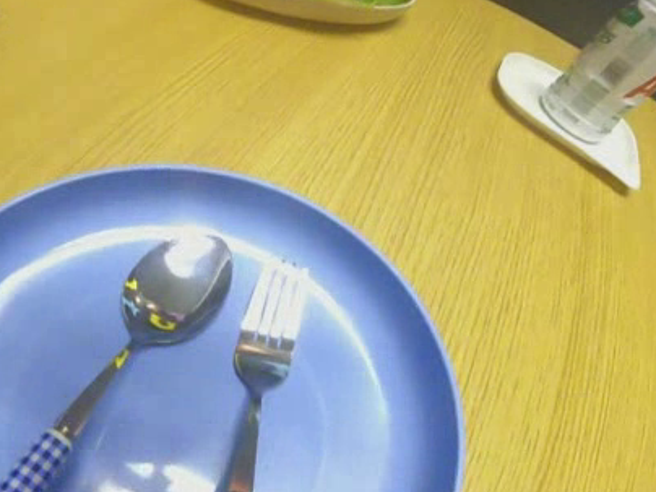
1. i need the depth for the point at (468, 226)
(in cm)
28.5 centimeters
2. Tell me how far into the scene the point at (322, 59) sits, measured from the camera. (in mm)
351 millimeters
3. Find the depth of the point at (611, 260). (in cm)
31.9 centimeters
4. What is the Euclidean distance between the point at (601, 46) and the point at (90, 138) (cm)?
35.9 centimeters
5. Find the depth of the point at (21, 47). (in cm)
28.3 centimeters
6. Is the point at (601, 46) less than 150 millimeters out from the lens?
no
